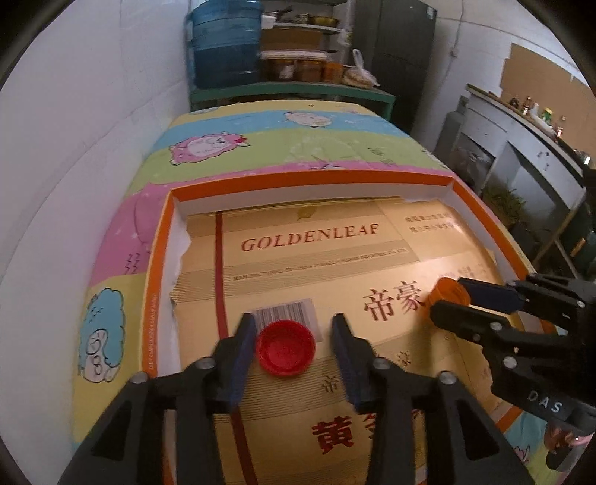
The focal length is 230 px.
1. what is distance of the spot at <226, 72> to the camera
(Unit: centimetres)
58.2 cm
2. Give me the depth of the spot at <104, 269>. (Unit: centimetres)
14.8 cm
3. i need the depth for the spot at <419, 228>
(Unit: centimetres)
19.1 cm
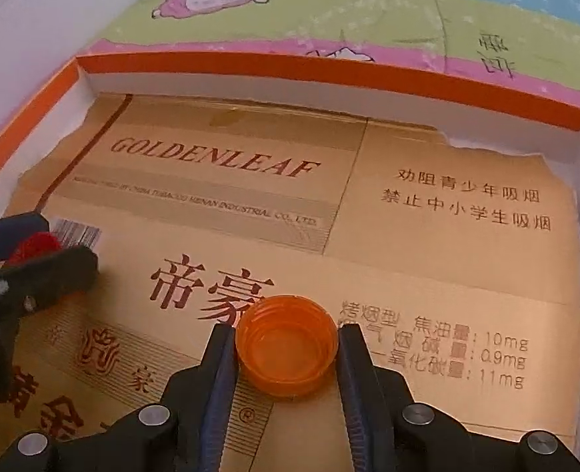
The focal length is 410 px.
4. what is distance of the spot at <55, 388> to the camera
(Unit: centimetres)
13.2 cm
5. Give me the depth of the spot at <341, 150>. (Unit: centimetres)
18.6 cm
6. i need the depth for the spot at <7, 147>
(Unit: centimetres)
19.0 cm
